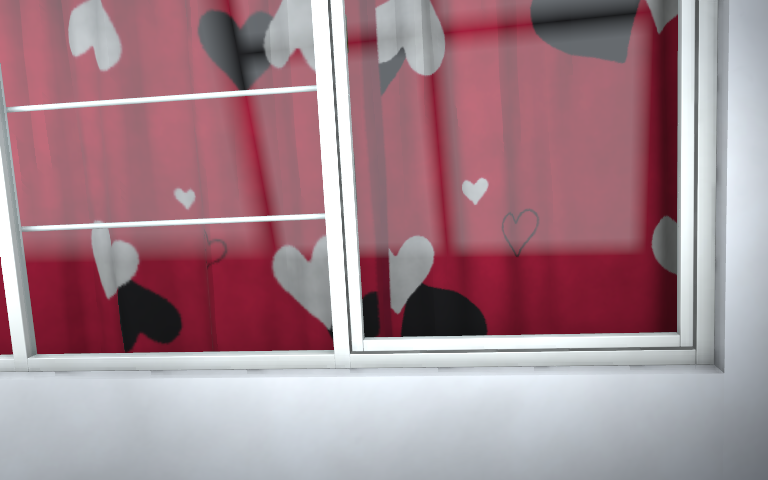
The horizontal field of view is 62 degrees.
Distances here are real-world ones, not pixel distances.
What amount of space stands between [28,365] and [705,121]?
1.246 m

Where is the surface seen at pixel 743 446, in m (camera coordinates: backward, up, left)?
(-1.008, -0.324, -0.563)

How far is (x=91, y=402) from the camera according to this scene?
1.145 m

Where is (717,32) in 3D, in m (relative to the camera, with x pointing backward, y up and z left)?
(-0.971, 0.313, -0.503)

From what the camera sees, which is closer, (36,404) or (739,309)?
(739,309)

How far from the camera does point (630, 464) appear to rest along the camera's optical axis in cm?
103.5

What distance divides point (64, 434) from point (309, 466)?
453mm

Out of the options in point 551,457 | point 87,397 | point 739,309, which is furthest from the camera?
point 87,397

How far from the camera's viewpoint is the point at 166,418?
1.130m

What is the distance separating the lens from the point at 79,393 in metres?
1.146

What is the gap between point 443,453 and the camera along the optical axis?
3.521 feet

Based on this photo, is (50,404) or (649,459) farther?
(50,404)

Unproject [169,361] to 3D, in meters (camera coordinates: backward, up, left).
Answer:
(-1.160, -0.219, 0.387)

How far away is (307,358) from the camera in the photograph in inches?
44.30

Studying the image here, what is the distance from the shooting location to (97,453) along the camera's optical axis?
1.157m

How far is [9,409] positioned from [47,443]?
0.093m

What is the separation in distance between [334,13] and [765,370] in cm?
87.8

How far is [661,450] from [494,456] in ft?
0.864

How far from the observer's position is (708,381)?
3.287 ft

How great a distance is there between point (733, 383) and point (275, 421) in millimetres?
741

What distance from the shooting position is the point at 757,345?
0.985 meters

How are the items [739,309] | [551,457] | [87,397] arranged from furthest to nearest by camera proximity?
[87,397] > [551,457] > [739,309]
